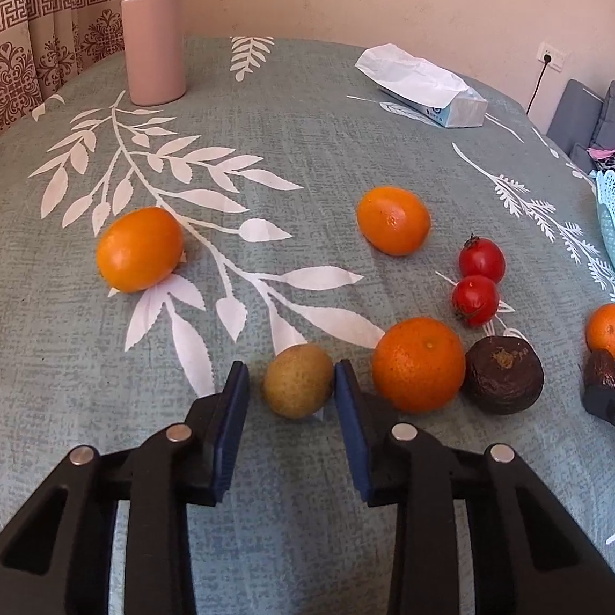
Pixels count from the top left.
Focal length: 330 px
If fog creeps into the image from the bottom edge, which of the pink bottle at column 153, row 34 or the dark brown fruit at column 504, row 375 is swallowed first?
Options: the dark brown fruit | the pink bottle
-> the dark brown fruit
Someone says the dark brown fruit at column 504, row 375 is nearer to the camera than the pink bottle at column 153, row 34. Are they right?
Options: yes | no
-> yes
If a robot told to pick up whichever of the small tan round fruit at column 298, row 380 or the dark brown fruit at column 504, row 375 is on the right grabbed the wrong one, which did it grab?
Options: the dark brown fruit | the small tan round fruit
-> the small tan round fruit
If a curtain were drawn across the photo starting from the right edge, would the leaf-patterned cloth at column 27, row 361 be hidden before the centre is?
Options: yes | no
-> no
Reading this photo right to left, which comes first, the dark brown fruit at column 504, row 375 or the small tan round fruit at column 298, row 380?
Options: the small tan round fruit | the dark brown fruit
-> the dark brown fruit
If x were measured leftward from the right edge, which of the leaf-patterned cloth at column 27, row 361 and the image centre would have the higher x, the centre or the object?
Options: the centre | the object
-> the object
